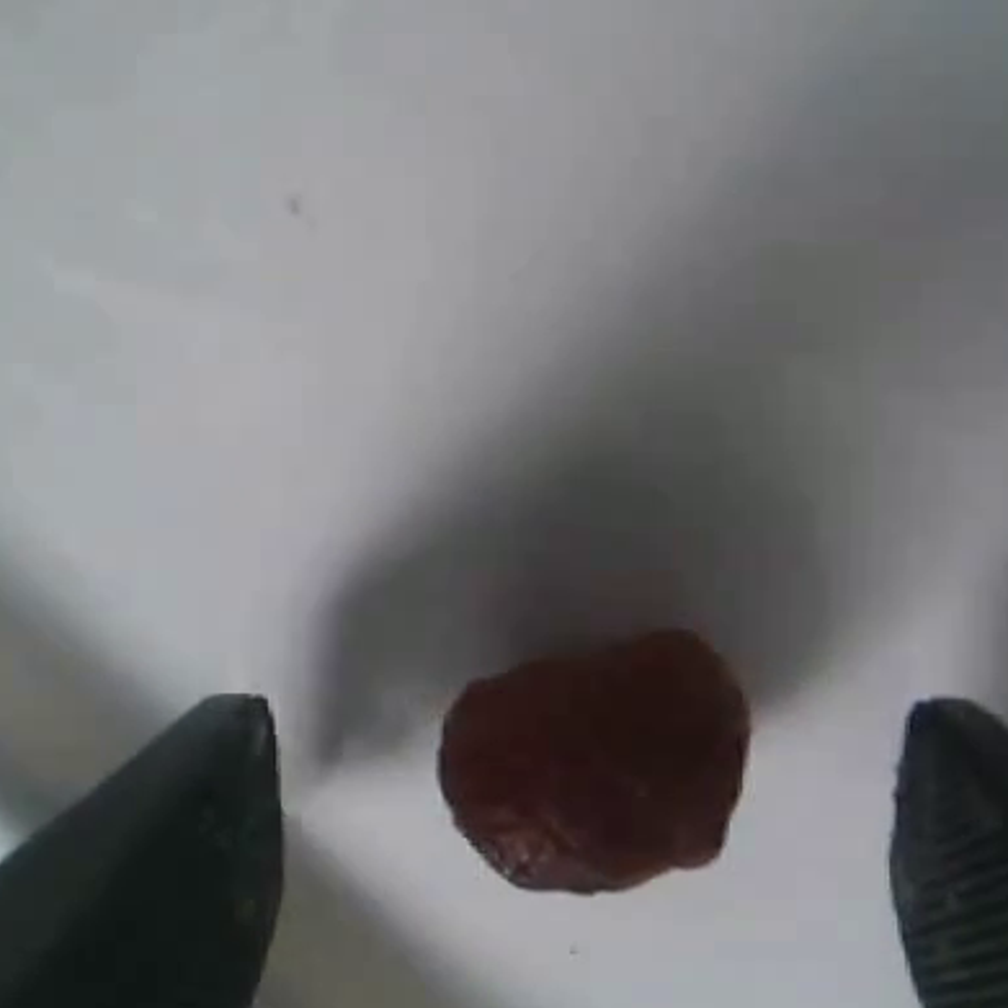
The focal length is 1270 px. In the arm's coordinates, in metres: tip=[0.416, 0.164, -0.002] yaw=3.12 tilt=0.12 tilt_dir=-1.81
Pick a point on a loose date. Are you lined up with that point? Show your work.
Loose date: at (596, 759)
Spot straight below the gripper: (603, 793)
Gap right in the picture ~ -0.001 m
Gap up in the picture ~ 0.008 m
Picture right, in the arm's axes = (cos(yaw), sin(yaw)) = (cos(3.12), sin(3.12)) = (-1.000, 0.022)
Picture up, in the arm's axes = (-sin(yaw), cos(yaw)) = (-0.022, -1.000)
Move = gap right * picture right + gap up * picture up = -0.001 * (-1.000, 0.022) + 0.008 * (-0.022, -1.000) = (0.001, -0.008) m
Goal = tip + move = (0.416, 0.164) + (0.001, -0.008) = (0.417, 0.156) m
Length of the move = sqrt(0.001**2 + (-0.008)**2) = 0.008 m
Lined up (within 0.02 m)? 0.008 < 0.02, so yes
